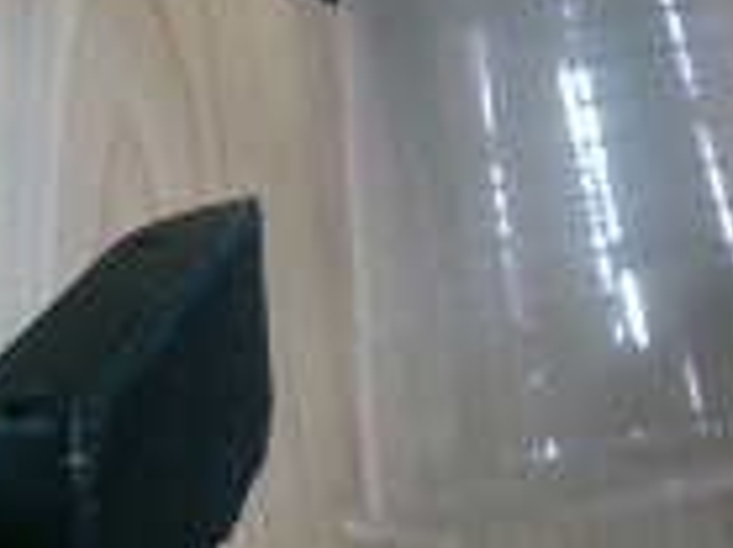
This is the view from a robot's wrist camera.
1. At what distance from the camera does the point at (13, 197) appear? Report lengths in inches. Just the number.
8.6
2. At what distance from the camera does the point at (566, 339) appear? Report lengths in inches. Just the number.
4.5
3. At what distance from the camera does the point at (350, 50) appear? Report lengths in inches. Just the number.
5.4
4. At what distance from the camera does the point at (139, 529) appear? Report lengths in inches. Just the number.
2.7
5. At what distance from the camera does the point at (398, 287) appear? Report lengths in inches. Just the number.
5.0
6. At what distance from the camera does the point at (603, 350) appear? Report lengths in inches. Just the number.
4.5
